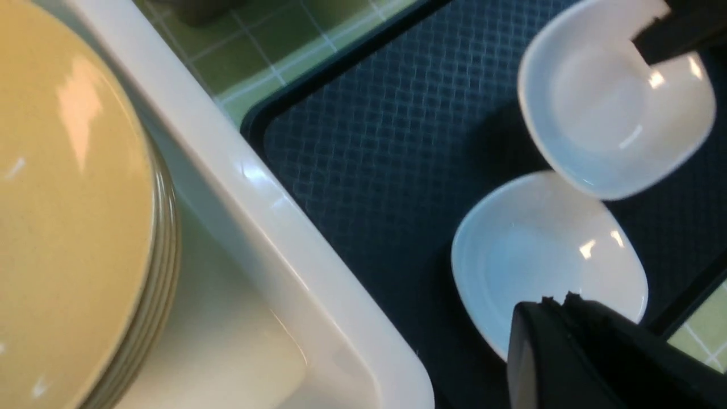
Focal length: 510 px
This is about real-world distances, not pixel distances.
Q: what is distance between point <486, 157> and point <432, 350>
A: It comes to 14.5 cm.
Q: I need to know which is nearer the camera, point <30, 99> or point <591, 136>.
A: Point <30, 99>, it seems.
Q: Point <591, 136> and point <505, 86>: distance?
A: They're about 7.4 cm apart.
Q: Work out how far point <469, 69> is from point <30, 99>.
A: It's about 28.8 cm.
